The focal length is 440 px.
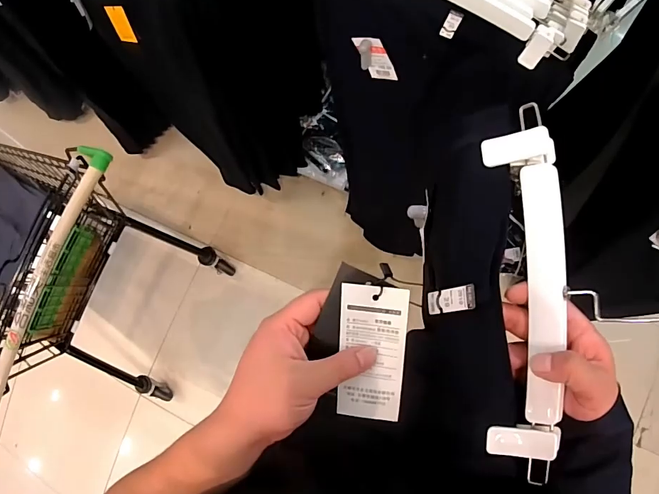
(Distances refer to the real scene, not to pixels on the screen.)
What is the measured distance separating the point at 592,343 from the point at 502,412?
9.1 cm

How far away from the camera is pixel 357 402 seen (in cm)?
33.1

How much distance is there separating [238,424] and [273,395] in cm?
3.9

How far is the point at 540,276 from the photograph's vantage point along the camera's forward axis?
307mm

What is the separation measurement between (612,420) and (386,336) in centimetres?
20.0

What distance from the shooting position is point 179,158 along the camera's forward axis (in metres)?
1.72

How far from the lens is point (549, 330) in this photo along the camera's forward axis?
296 mm

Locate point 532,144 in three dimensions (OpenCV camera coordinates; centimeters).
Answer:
(16.2, -8.7, 32.0)

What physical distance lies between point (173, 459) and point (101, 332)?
133.0 centimetres

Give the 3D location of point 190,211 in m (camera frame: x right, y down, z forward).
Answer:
(-0.540, -0.146, 1.653)

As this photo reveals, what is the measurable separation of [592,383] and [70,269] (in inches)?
42.71

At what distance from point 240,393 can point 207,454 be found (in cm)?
6.0

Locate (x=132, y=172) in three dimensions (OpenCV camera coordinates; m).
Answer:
(-0.836, -0.339, 1.722)

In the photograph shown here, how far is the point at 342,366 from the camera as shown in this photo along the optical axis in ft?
1.03

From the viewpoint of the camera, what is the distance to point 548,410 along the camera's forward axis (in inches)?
11.21

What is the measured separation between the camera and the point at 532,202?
0.32m

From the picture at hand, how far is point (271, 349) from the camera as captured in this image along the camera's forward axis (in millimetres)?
316

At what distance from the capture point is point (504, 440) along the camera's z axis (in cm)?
30.6
